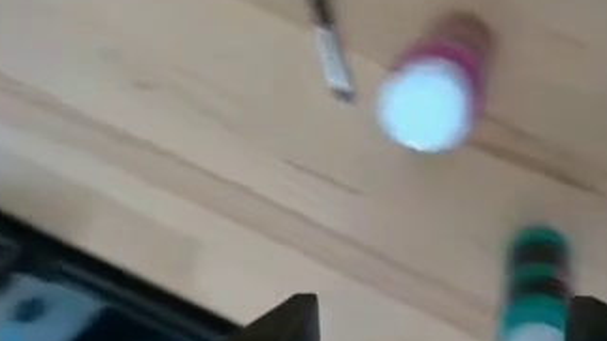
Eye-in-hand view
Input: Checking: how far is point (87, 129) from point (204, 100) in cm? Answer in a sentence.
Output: A string stretched from point (87, 129) to point (204, 100) would measure 7.7 cm.
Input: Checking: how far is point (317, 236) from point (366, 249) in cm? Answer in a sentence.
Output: A string stretched from point (317, 236) to point (366, 249) would measure 2.8 cm.
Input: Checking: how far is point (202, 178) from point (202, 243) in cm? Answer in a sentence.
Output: A string stretched from point (202, 178) to point (202, 243) would measure 4.3 cm.
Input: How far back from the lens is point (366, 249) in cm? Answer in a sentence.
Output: Point (366, 249) sits 33.2 cm from the camera.
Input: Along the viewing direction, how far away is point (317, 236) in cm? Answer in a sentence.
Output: Measured from the camera, point (317, 236) is 34.0 cm away.
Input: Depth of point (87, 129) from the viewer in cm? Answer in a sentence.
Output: Point (87, 129) is at a depth of 36.5 cm.
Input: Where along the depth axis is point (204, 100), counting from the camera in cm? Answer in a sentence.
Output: Point (204, 100) lies at roughly 33.2 cm from the camera.
